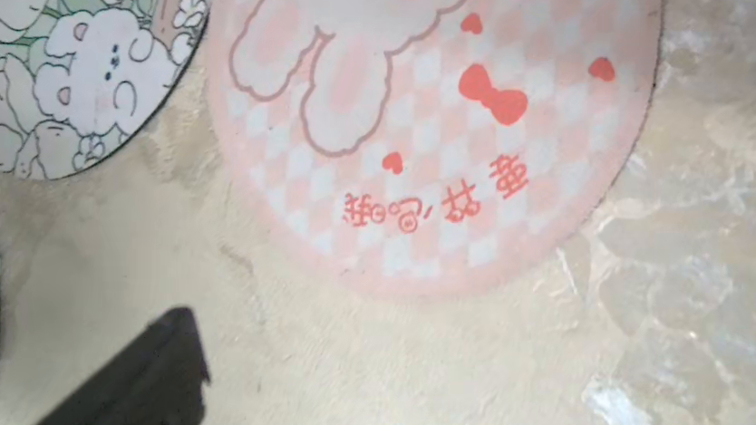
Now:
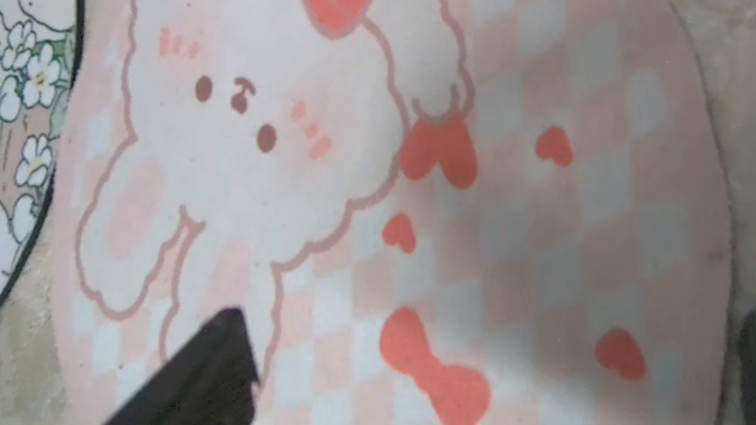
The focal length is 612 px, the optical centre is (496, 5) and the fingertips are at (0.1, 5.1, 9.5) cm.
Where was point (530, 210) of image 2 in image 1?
[552, 2]
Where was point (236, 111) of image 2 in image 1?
out of view
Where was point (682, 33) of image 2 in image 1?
out of view
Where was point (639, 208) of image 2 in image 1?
out of view
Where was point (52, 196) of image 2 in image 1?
[205, 31]
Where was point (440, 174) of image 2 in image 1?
out of view
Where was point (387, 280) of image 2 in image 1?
[464, 50]
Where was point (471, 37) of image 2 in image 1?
out of view
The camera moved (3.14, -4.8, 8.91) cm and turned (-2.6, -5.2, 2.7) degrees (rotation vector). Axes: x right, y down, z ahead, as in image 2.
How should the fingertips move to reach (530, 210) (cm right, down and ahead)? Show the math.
In image 1: (552, 2)
Lens distortion: small
With the camera's turn undone = (552, 2) rotated by (2.6, 5.2, -2.7) degrees = (608, -30)
Disparity in y = -30 - 210 = -240 px
Pixels from centre = -30 - 5 = -35 px
Depth = (focal length × move down - pixels from centre × move ahead) / disparity = (612 × (-4.8) - (-35) × 8.91) / (-240) = (-2937.6 - (-311.85)) / (-240) = -2625.75 / (-240) = 10.9 cm
Right of the camera ≈ 0.6 cm
Down from the camera ≈ 3.4 cm
Offset = (right, down, depth) - fingertips = (0.6, 3.4, 10.9) - (0.1, 5.1, 9.5) = (0.5, -1.7, 1.4) cm
If I closed now, would that point be between the fingertips? no
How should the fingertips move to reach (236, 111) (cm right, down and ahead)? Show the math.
In image 1: out of view, so can't triangulate
Depth ≈ 15.2 cm
Right of the camera = (x - centre x) × depth / focal length = (236 - 496) × 15.2 / 612 = -6.5 cm
Down from the camera = (y - centre y) × depth / focal length = (111 - 5) × 15.2 / 612 = 2.6 cm
Offset = (right, down, depth) - fingertips = (-6.5, 2.6, 15.2) - (0.1, 5.1, 9.5) = (-6.6, -2.5, 5.7) cm
If I closed now, would that point be between the fingertips? no
